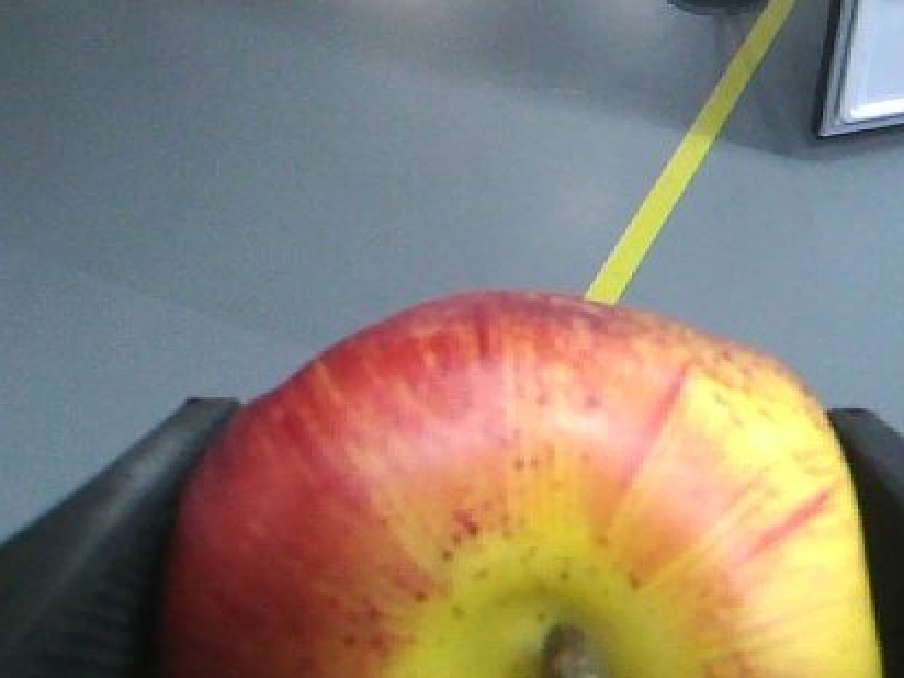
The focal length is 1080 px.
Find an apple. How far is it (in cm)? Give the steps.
Pixel: (534, 532)
Endpoints: (174, 532), (859, 532)
Apparent size = 859 − 174 = 685 px
Real size ≈ 6.1 cm
Distance = focal length × real size / apparent size = 1080 × 6.1 / 685 = 9.6 cm
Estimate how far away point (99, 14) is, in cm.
258.9
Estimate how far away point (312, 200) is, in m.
2.020
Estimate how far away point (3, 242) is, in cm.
198.1
